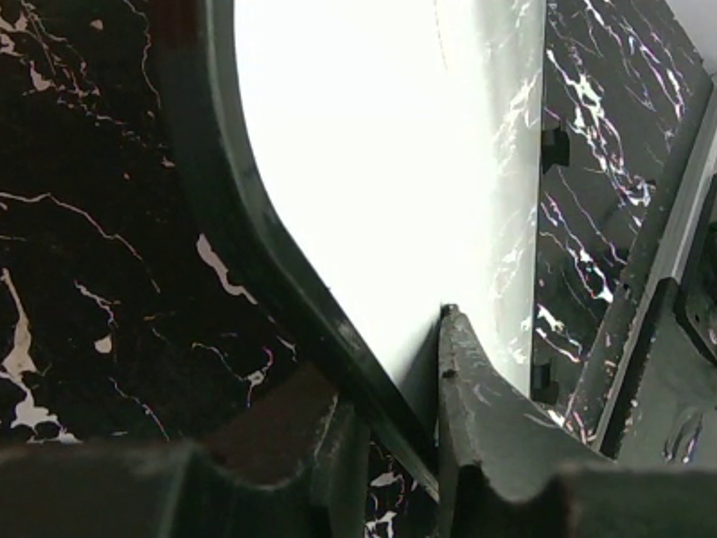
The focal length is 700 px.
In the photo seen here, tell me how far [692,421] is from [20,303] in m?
0.404

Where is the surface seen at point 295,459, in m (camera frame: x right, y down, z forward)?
(-0.007, 0.021, 0.079)

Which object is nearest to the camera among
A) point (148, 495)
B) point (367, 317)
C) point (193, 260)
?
point (148, 495)

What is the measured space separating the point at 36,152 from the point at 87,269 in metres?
0.044

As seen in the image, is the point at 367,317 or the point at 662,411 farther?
the point at 662,411

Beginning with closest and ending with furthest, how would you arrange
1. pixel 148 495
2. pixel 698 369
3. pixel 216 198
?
pixel 148 495 → pixel 216 198 → pixel 698 369

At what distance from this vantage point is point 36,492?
0.035 metres

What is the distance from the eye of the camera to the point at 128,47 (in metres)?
0.281

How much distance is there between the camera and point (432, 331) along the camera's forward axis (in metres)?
0.135

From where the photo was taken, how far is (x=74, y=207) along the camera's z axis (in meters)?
0.250

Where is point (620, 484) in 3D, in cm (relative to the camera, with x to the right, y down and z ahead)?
(1.3, 1.1, 3.5)

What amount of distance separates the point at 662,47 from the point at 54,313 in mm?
583

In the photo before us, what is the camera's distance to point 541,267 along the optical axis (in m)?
0.405

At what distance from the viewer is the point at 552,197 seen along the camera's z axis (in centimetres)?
43.4

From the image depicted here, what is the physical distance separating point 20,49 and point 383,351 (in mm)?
215

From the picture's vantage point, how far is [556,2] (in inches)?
20.34

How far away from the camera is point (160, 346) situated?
0.835 ft

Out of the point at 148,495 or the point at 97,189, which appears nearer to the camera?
the point at 148,495

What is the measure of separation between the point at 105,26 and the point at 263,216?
0.237 m

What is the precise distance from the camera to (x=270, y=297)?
0.085 meters

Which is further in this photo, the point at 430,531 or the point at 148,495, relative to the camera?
the point at 430,531

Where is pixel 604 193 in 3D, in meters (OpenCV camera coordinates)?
(0.172, -0.053, 0.475)

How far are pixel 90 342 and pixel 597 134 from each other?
386 mm
